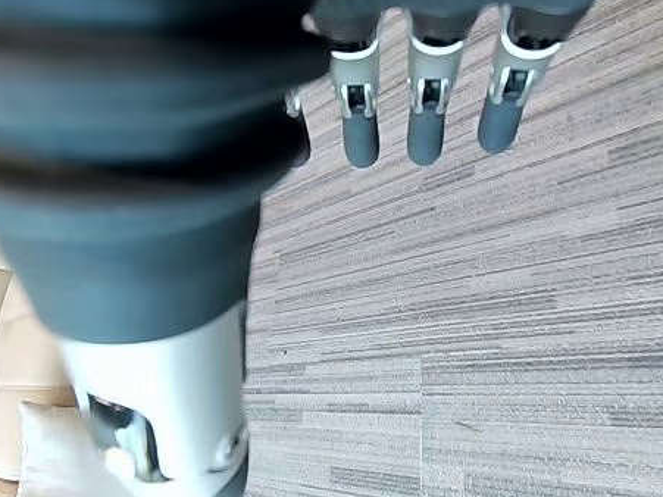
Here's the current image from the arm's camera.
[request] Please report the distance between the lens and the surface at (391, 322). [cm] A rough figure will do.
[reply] approx. 88 cm
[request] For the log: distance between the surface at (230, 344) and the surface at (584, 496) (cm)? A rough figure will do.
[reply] approx. 70 cm
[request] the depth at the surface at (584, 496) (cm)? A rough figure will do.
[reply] approx. 60 cm
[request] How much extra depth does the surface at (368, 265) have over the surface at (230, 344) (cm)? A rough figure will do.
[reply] approx. 89 cm
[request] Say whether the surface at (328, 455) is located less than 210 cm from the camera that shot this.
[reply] yes
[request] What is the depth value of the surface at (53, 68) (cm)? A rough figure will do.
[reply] approx. 4 cm
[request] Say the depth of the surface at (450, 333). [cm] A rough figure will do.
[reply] approx. 79 cm
